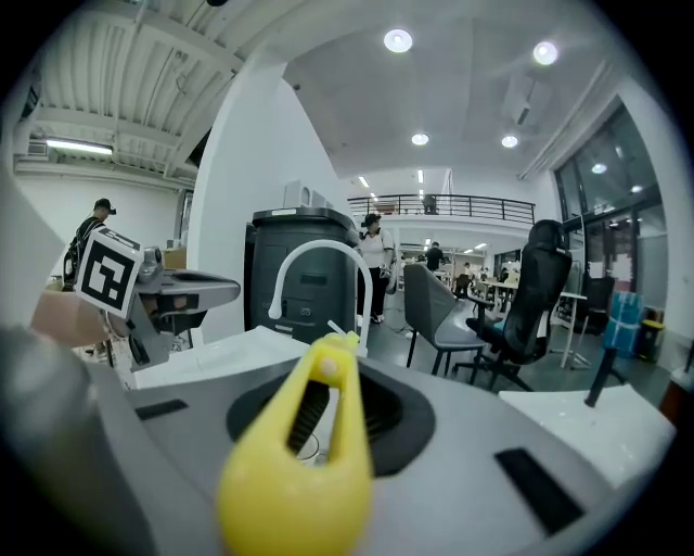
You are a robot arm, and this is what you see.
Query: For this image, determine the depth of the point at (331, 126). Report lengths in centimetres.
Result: Around 403 cm.
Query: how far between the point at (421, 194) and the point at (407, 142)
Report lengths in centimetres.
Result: Around 192 cm.
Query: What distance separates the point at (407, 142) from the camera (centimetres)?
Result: Around 422 cm.
